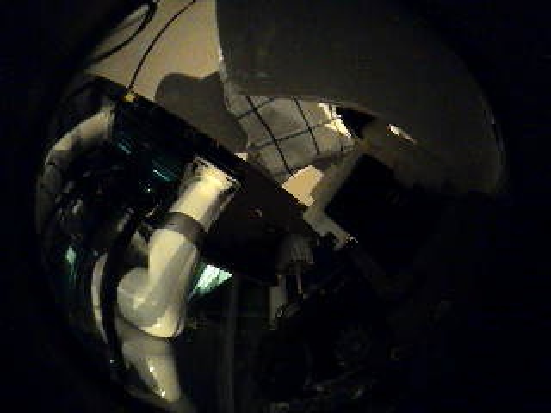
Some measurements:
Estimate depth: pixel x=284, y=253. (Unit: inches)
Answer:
About 66.0 inches
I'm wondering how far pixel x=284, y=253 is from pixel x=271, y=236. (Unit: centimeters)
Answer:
About 36.3 centimeters
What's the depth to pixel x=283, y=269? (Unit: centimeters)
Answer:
About 174.7 centimeters
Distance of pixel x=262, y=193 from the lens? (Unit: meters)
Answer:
About 1.437 meters
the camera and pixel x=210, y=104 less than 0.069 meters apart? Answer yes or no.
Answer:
No
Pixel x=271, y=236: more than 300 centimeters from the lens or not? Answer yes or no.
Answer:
No
